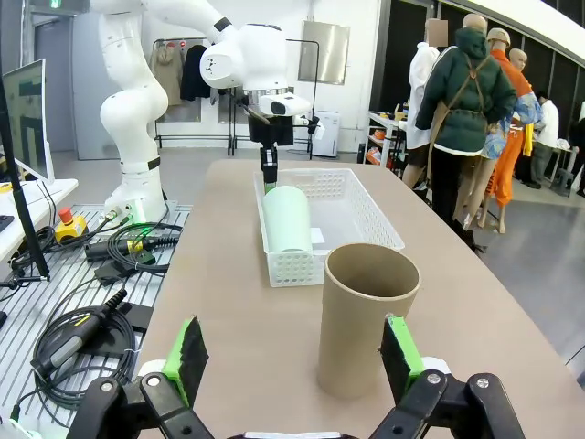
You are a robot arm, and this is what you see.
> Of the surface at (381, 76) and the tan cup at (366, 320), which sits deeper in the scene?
surface at (381, 76)
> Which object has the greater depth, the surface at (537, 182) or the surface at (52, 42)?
surface at (537, 182)
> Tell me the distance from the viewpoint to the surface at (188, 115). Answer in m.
3.84
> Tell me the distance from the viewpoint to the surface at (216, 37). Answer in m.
0.64
